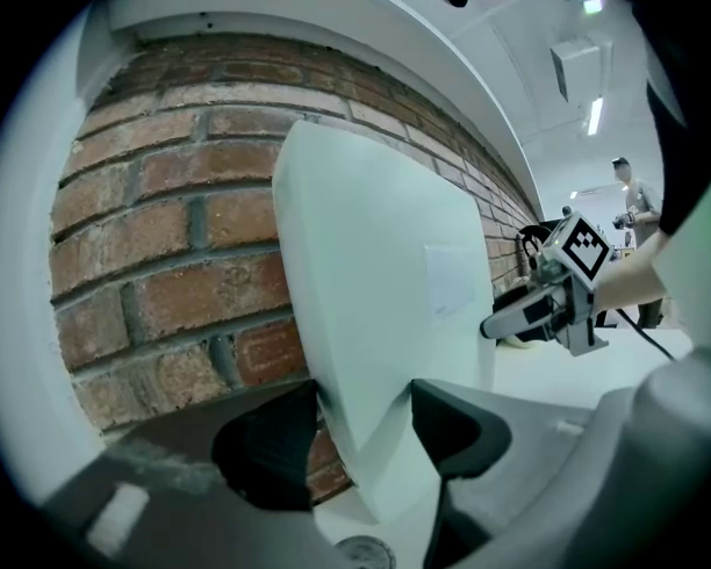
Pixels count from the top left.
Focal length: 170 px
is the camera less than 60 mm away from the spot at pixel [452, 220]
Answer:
no
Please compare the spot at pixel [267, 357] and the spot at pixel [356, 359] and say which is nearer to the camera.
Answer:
the spot at pixel [356, 359]
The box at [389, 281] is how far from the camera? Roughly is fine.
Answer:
90 mm
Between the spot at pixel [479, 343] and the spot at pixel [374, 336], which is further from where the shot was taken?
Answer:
the spot at pixel [479, 343]
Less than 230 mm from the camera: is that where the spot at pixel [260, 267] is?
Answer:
yes
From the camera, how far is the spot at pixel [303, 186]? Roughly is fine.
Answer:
71 mm
